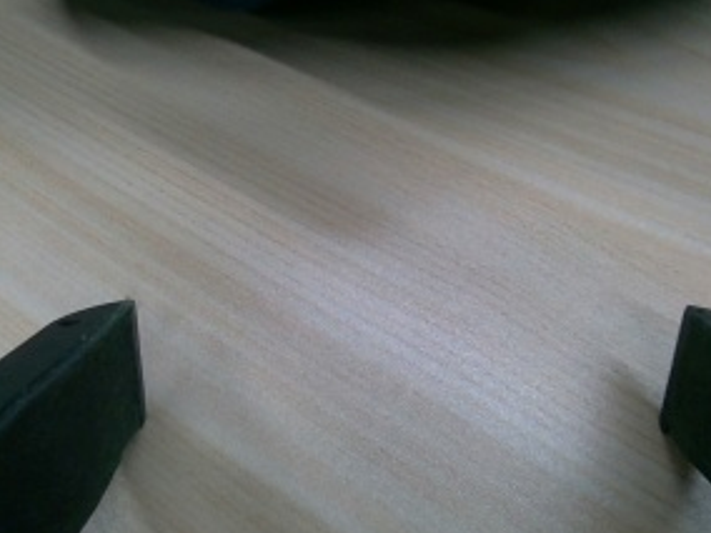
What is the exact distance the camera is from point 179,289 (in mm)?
111

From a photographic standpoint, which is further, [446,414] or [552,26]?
[552,26]

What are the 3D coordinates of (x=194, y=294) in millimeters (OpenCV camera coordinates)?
(-33, 6, 110)

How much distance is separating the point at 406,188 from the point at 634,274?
5.1 centimetres

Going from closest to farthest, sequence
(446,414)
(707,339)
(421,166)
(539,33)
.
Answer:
(707,339)
(446,414)
(421,166)
(539,33)

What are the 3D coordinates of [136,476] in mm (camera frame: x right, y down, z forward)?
(-39, 37, 94)

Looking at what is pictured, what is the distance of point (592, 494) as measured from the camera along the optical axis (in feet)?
0.308

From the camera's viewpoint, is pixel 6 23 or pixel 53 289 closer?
pixel 53 289

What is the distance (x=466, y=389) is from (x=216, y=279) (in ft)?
0.179

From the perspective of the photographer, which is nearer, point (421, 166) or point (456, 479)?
point (456, 479)

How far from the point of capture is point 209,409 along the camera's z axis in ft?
0.327

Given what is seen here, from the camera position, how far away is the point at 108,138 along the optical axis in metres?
0.129

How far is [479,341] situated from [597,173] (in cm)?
5.1

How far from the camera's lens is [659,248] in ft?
0.382

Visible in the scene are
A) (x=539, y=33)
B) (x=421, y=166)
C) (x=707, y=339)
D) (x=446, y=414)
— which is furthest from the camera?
(x=539, y=33)

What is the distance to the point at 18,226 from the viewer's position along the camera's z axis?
11.7cm

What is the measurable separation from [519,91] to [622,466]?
89 mm

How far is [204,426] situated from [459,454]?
0.046 m

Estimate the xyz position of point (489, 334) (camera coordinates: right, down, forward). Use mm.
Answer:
(26, 13, 107)

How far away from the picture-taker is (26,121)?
0.429ft

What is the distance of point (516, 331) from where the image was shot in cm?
10.8

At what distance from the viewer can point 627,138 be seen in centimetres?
13.0
